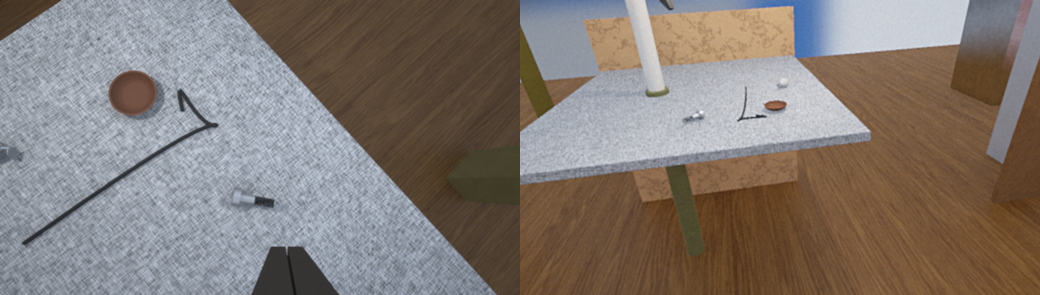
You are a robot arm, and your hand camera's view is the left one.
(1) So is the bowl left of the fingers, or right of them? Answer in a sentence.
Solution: Aligning the TCP with the bowl requires a shift to the left.
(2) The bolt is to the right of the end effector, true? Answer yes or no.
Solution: No.
